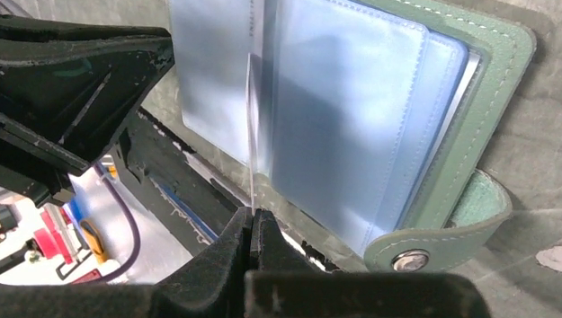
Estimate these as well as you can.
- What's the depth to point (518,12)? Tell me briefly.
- The distance between the lens and point (518,12) is 3.7 in.
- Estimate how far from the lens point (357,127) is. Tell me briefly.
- The depth of point (357,127) is 5.2 in.
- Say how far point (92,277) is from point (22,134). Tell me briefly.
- Measured in 3D, the distance from point (92,277) to point (22,134) is 23.6 in.
